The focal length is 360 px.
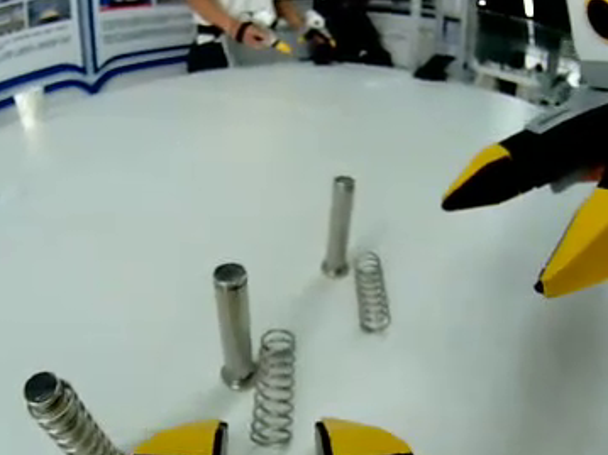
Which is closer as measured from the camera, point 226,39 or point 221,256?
point 221,256

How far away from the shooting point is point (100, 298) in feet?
0.592

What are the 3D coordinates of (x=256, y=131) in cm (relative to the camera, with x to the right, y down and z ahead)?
(-6.2, -13.0, 46.9)

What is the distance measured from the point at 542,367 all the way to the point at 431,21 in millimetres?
3068

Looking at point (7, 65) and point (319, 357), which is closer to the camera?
point (319, 357)

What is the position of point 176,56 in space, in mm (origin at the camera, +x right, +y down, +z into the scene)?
(-876, -1250, 2265)

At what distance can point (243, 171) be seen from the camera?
34.2 cm

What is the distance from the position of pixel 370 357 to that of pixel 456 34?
3.791 meters

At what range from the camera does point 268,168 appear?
35.3 cm

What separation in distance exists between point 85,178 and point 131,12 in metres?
2.167

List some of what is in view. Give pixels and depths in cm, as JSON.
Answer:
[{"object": "table", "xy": [253, 142], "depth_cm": 42.6}]

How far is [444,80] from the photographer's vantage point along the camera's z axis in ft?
4.360

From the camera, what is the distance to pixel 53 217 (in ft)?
0.851

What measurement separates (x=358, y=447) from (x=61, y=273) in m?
0.209

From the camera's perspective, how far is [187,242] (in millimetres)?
234

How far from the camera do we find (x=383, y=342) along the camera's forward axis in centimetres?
16.7

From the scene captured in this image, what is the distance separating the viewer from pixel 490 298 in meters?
0.197

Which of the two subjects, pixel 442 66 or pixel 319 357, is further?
pixel 442 66
